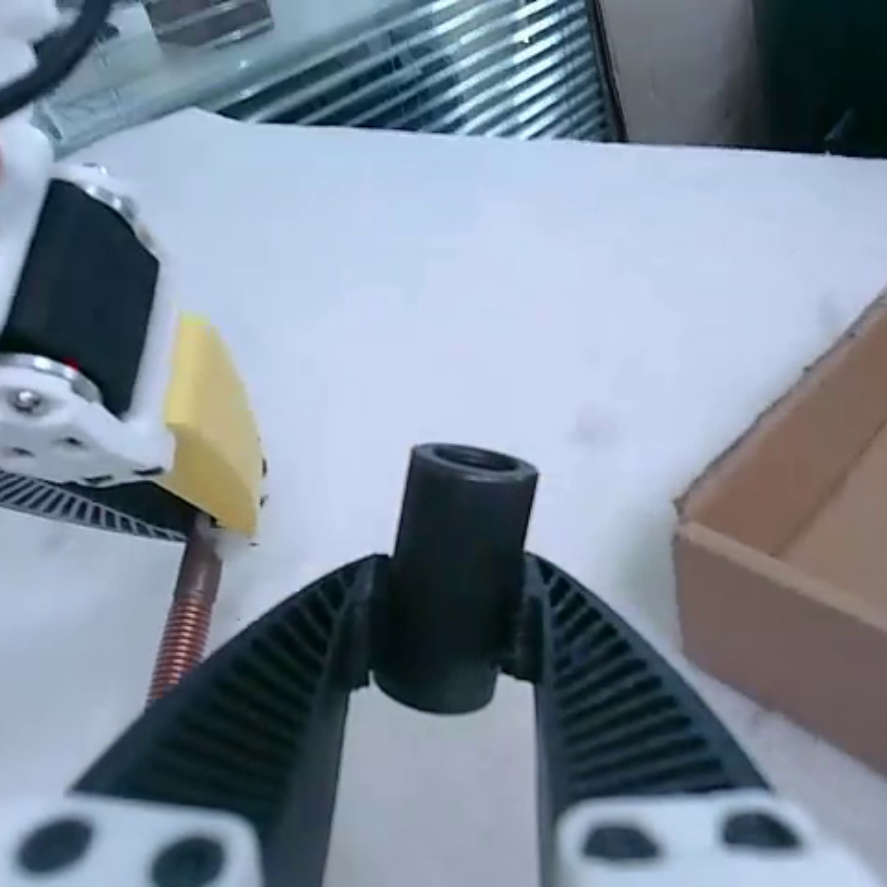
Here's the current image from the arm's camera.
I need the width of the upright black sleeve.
1.9 cm

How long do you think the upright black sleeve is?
3.9 cm

